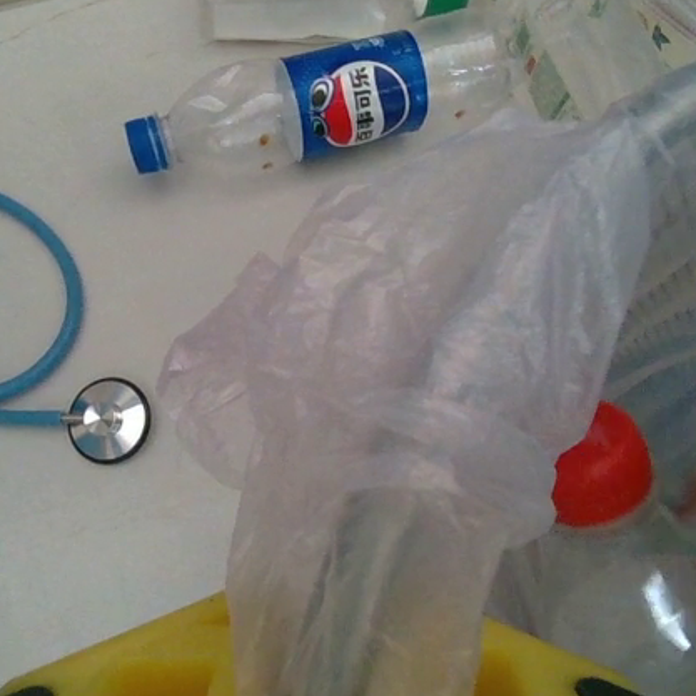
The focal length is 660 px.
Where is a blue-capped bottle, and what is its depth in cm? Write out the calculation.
Position in the image: (269, 114)
Edges: (131, 146), (509, 60)
Apparent span = sqrt((509 - 131)^2 + (146 - 60)^2) = 388 px
Actual span: about 22.8 cm
Depth = focal length * actual span / apparent span = 660 * 22.8 / 388 = 38.8 cm
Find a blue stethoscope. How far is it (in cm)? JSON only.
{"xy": [105, 421], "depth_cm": 34.9}
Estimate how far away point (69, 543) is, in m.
0.33
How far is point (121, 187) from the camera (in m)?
0.40
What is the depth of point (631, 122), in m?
0.08
